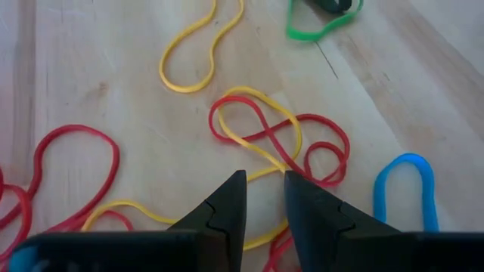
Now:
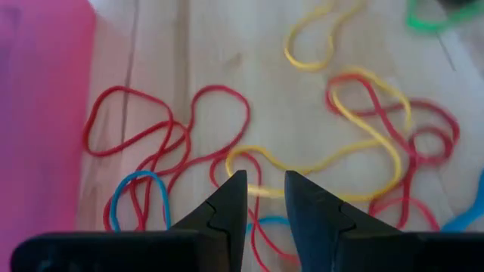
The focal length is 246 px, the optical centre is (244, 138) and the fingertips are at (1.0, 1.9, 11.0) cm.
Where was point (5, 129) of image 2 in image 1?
out of view
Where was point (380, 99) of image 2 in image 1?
[268, 118]
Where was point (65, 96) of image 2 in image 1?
out of view
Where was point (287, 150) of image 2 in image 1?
[167, 196]
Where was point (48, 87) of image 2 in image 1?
out of view
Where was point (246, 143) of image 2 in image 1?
[114, 197]
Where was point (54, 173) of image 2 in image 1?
out of view
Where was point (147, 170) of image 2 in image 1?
out of view
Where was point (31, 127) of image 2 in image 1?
out of view
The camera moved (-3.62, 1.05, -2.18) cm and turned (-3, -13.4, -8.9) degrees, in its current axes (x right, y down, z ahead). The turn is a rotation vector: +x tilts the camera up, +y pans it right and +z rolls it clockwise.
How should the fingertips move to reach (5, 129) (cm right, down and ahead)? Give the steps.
Match in image 1: out of view, so can't triangulate
Depth ≈ 10.7 cm
Right of the camera = (x - centre x) · depth / focal length = (5 - 244) · 10.7 / 246 = -10.4 cm
Down from the camera = (y - centre y) · depth / focal length = (129 - 138) · 10.7 / 246 = -0.4 cm
Offset = (right, down, depth) - fingertips = (-10.4, -0.4, 10.7) - (1.0, 1.9, 11.0) = (-11.4, -2.3, -0.3) cm
If I closed now, would that point be between the fingertips? no
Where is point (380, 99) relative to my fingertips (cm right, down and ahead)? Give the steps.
Match in image 1: (268, 118)
Lens distortion: small
Without the rotation = (268, 118) rotated by (3, 13.4, 8.9) degrees = (333, 112)
Disparity in x = 333 - 380 = -47 px
Pixels from centre = 333 - 244 = 89 px
Depth = (focal length · move right - pixels from centre · move ahead) / disparity = (246 · (-3.62) - 89 · (-2.18)) / (-47) = (-890.52 - (-194.02)) / (-47) = -696.5 / (-47) = 14.8 cm
Right of the camera = (x - centre x) · depth / focal length = (380 - 244) · 14.8 / 246 = 8.2 cm
Down from the camera = (y - centre y) · depth / focal length = (99 - 138) · 14.8 / 246 = -2.3 cm
Offset = (right, down, depth) - fingertips = (8.2, -2.3, 14.8) - (1.0, 1.9, 11.0) = (7.2, -4.2, 3.8) cm
If I closed now, would that point be between the fingertips? no
